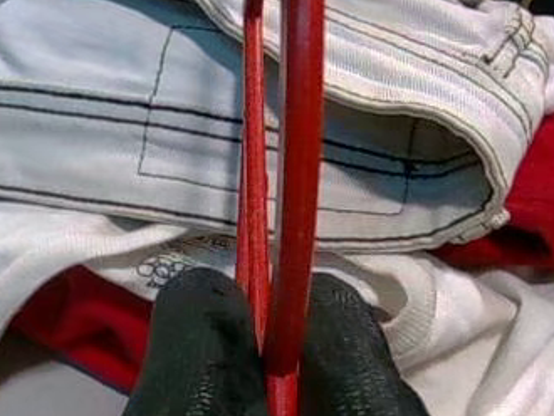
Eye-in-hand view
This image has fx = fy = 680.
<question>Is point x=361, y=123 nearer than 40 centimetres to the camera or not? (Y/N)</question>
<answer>Y</answer>
